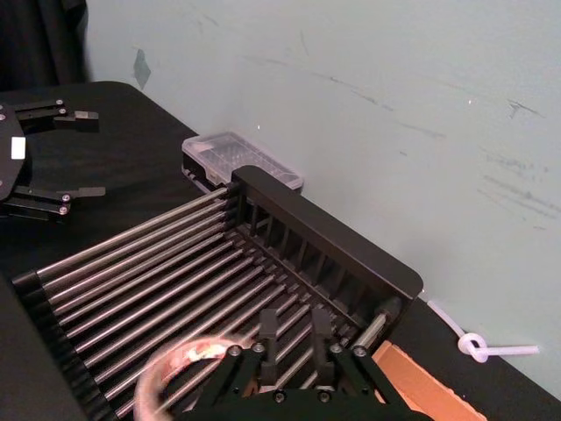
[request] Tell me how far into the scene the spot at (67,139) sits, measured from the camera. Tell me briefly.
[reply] 52.6 cm.
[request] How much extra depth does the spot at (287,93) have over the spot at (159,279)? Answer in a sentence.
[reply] My estimate is 7.9 cm.
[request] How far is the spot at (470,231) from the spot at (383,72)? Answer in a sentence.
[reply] My estimate is 16.9 cm.
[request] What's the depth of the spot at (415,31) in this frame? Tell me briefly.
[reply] Roughly 29.2 cm.
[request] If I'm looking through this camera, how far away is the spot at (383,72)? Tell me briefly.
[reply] 32.5 cm from the camera.
